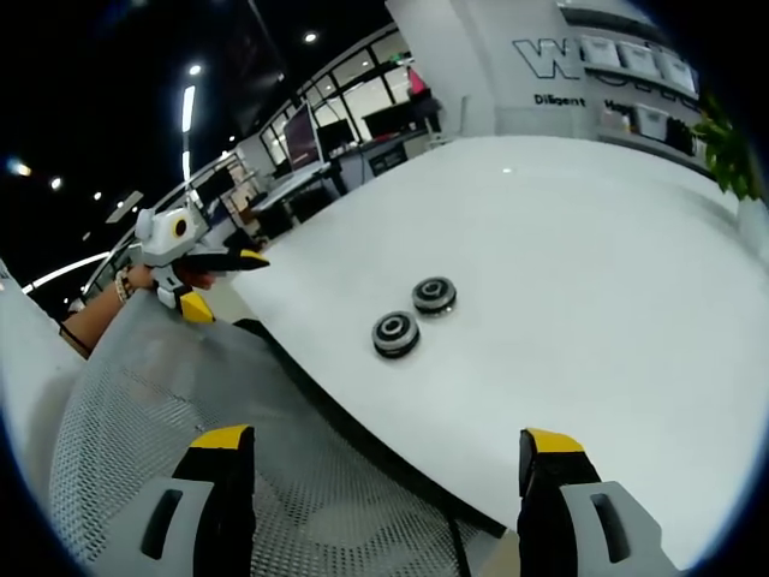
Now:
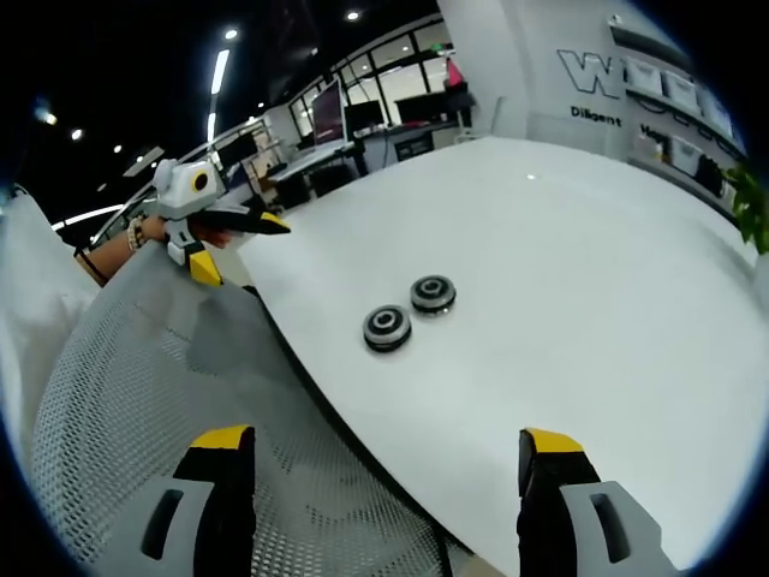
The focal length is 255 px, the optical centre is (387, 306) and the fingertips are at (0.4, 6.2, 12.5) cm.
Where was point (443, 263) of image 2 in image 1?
[438, 266]
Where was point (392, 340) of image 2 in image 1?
[401, 345]
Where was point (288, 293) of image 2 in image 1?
[284, 318]
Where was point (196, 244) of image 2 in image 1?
[184, 287]
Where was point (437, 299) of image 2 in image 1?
[439, 300]
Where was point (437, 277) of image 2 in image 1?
[436, 278]
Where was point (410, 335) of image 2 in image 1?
[419, 338]
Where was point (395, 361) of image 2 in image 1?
[407, 366]
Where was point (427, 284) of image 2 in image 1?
[427, 286]
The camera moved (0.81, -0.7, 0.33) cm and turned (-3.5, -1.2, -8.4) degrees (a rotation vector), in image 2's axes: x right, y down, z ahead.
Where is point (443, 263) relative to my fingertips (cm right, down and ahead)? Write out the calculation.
Same point in image 1: (438, 266)
Lens distortion: small
With the camera's turn undone = (438, 266) rotated by (3.5, 1.2, 8.4) degrees = (451, 258)
Disparity in x = 451 - 443 = 8 px, too small to triangulate
Estimated depth ~ 29.0 cm
Right of the camera ~ 6.6 cm
Down from the camera ~ -4.9 cm
From the fingertips = (right, down, depth) - fingertips = (6.6, -4.9, 29.0) - (0.4, 6.2, 12.5) = (6.2, -11.1, 16.5) cm
Would the fingertips close on that exact spot? no
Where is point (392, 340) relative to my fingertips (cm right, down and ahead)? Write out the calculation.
Same point in image 1: (401, 345)
Lens distortion: small
With the camera's turn undone = (401, 345) rotated by (3.5, 1.2, 8.4) degrees = (402, 331)
Disparity in x = 402 - 392 = 10 px
Pixels from centre = 402 - 387 = 15 px
Depth = (focal length * move right - pixels from centre * move ahead) / disparity = (255 * 0.81 - 15 * 0.33) / 10 = (206.55 - 4.95) / 10 = 201.6 / 10 = 20.2 cm
Right of the camera = (x - centre x) * depth / focal length = (392 - 387) * 20.2 / 255 = 0.4 cm
Down from the camera = (y - centre y) * depth / focal length = (340 - 306) * 20.2 / 255 = 2.7 cm
From the fingertips = (right, down, depth) - fingertips = (0.4, 2.7, 20.2) - (0.4, 6.2, 12.5) = (0.0, -3.5, 7.7) cm
Would the fingertips close on that exact spot? no
